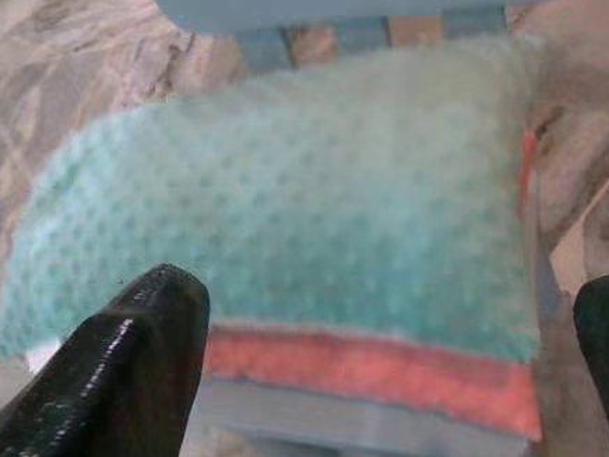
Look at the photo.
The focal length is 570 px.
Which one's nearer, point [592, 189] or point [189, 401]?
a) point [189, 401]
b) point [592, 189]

a

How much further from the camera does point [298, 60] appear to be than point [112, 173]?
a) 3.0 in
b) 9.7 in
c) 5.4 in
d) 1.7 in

a

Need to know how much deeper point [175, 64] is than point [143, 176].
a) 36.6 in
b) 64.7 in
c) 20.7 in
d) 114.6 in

a

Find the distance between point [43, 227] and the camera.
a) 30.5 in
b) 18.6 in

b

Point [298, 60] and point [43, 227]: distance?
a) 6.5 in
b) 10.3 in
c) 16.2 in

b

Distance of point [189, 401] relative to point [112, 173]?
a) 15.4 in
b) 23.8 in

a

